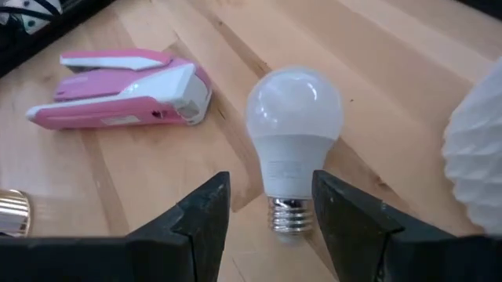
[request] Are the jaws nearer the pink stapler or the white lightbulb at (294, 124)?
[reply] The white lightbulb
